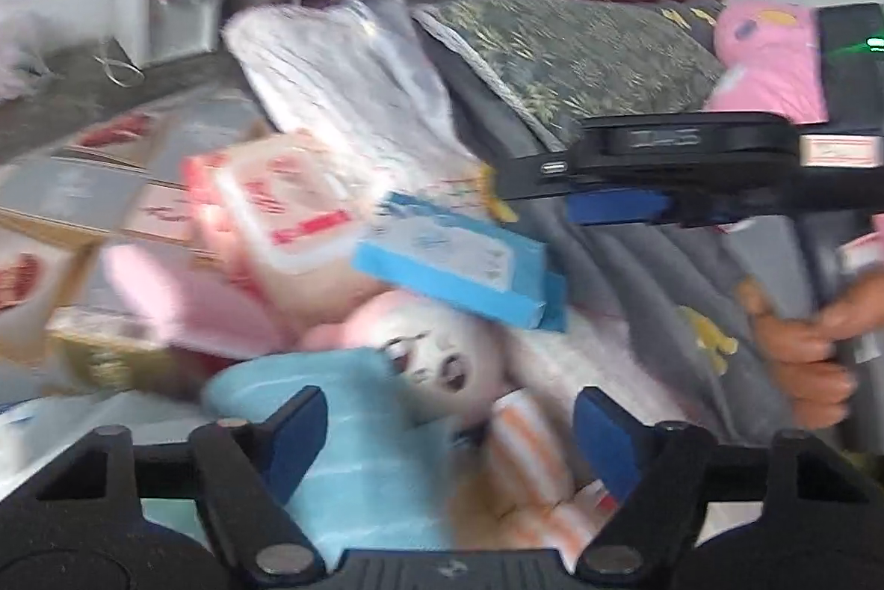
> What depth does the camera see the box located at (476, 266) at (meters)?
0.319 m
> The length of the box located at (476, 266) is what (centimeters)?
11.1 cm
